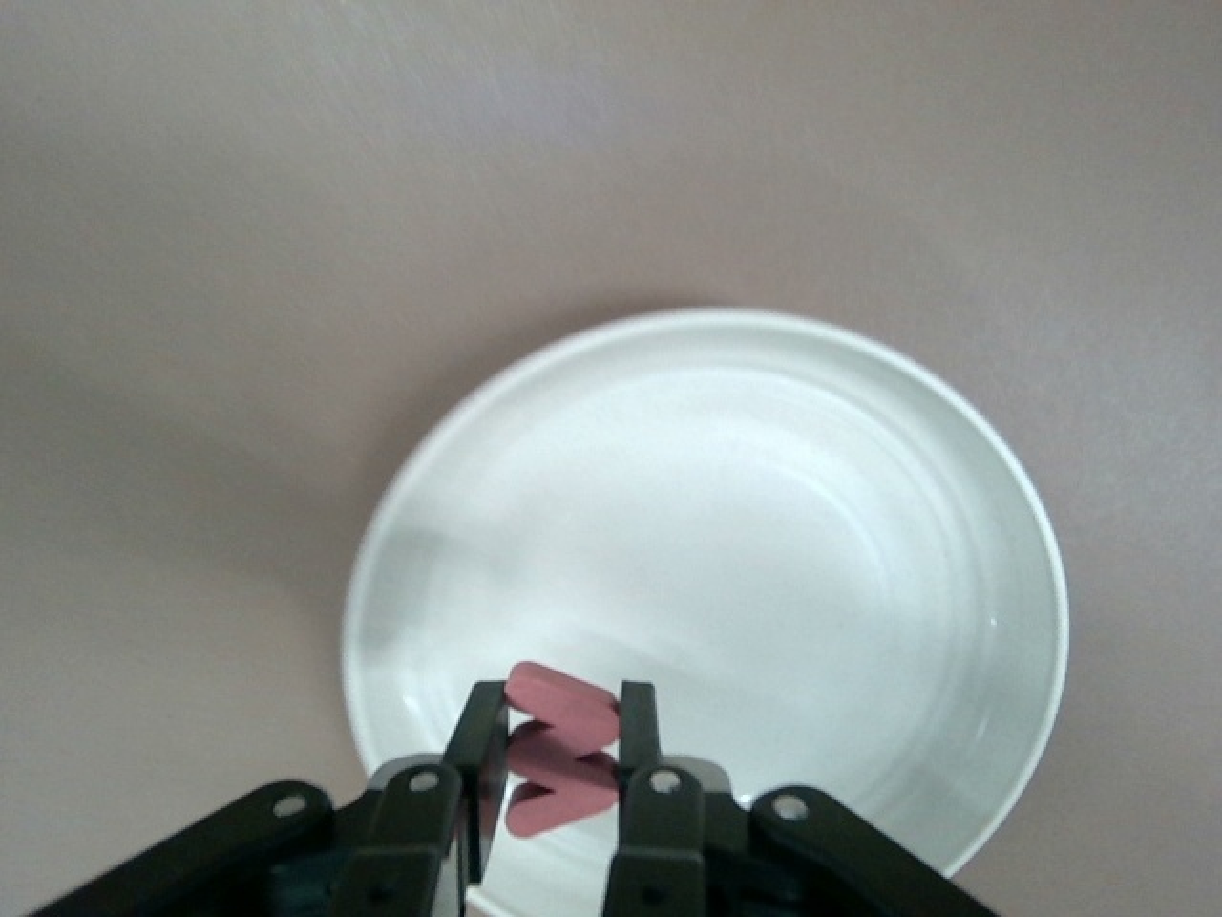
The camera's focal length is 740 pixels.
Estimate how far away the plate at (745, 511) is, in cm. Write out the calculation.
Physical size ≈ 18.9 cm
Edge pixels: (378, 507), (1066, 630)
Apparent size = sqrt((1066 - 378)^2 + (630 - 507)^2) = 699 px
Depth = focal length * physical size / apparent size = 740 * 18.9 / 699 = 20.0 cm
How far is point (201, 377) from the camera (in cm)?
20.7
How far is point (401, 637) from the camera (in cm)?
21.0
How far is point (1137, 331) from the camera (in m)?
0.210
